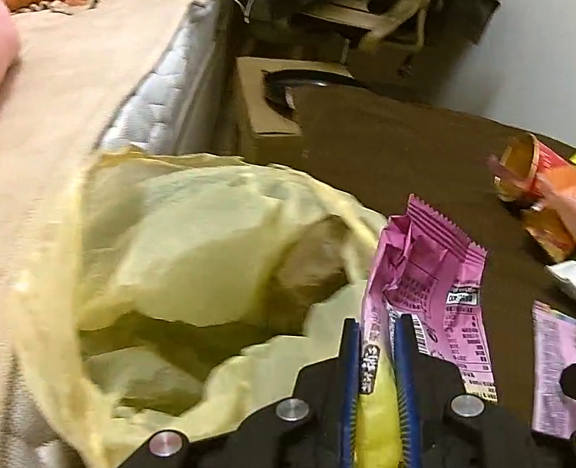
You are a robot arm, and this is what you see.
farther from lens, the open yellow trash bag at pixel column 180, row 262 or point column 318, row 45 - Point column 318, row 45
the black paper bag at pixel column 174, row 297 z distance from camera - Black paper bag not visible
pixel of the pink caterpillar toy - Not in view
